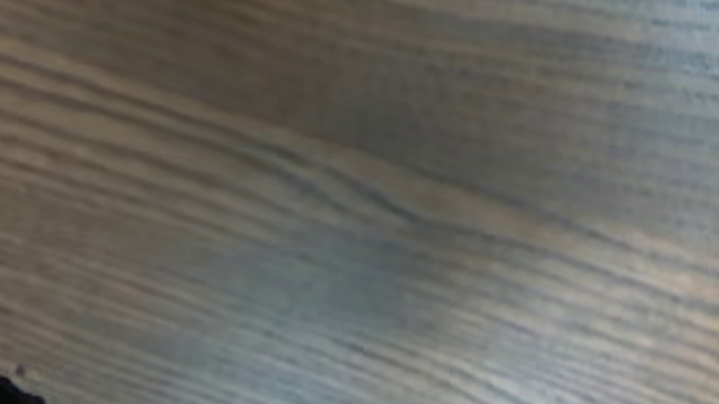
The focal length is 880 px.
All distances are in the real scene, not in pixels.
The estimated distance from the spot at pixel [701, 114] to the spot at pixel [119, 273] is 6.5 inches.
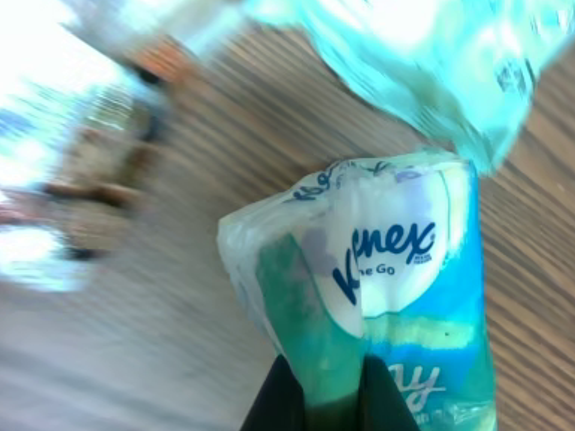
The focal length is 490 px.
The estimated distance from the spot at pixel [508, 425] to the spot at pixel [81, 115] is 6.2 inches.
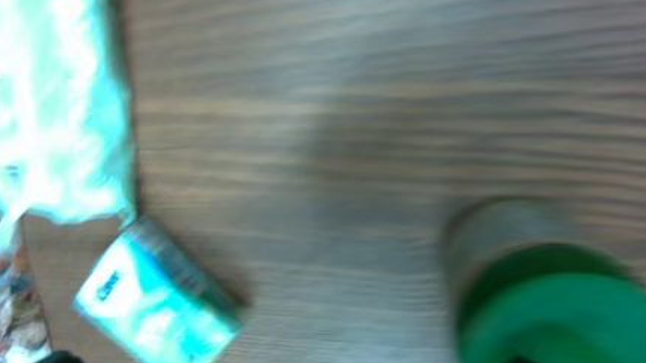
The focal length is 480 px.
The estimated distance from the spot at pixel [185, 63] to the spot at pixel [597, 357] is 7.8 inches.
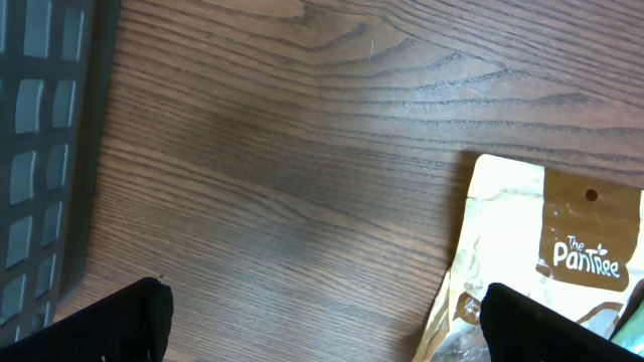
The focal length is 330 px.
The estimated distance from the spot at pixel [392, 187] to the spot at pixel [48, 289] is 9.3 inches.
